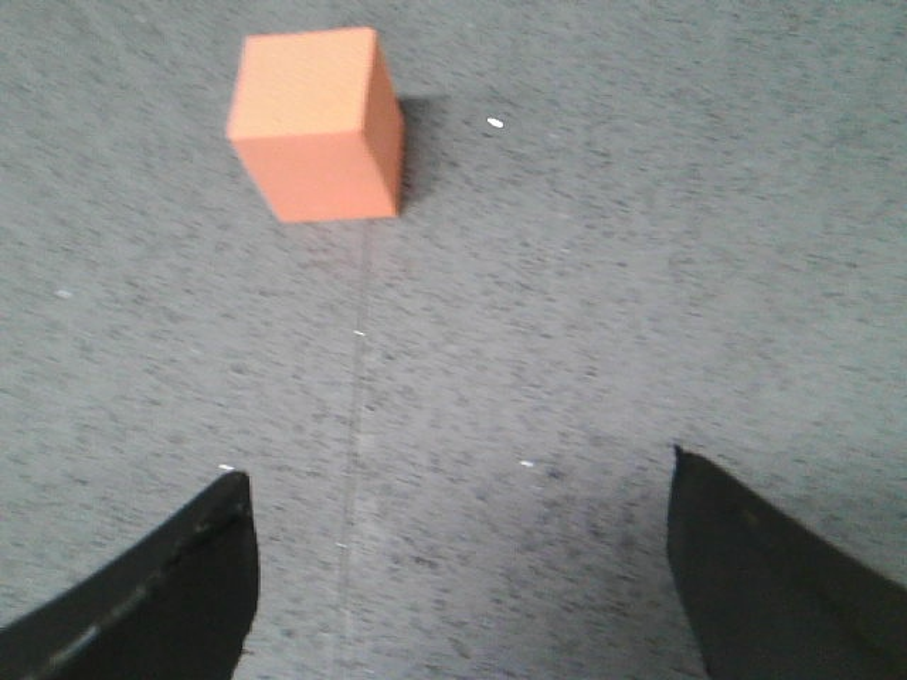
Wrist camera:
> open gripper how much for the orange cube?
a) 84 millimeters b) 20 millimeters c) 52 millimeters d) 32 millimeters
a)
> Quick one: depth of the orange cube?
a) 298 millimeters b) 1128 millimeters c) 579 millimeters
a)
